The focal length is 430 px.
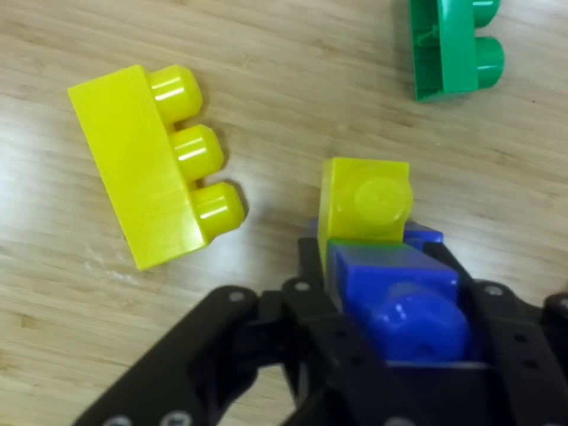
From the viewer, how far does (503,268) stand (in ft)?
0.826

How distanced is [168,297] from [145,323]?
21 millimetres

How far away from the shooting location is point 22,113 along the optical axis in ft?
0.791

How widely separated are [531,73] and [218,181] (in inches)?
7.34

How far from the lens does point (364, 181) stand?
0.174 metres

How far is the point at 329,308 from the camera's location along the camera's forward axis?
0.112 meters

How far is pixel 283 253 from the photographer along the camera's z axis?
0.823ft

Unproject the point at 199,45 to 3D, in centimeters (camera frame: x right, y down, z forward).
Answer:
(-4.6, -9.1, 23.8)

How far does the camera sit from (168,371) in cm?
9.0

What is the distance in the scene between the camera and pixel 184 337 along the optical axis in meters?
0.101

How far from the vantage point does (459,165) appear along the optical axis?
245 millimetres

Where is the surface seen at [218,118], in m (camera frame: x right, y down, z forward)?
(-0.036, -0.052, 0.242)

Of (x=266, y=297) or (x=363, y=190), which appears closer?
(x=266, y=297)

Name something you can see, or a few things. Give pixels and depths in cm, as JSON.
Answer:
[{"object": "blue studded plastic block", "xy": [407, 302], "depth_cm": 11.8}, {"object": "yellow three-stud plastic block", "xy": [129, 168], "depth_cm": 21.7}, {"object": "green hollow plastic block", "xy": [457, 47], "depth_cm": 20.9}]

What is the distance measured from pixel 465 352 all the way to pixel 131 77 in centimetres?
18.8

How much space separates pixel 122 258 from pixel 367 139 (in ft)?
0.508

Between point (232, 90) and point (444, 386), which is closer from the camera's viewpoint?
point (444, 386)

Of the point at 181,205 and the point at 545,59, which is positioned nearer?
the point at 181,205
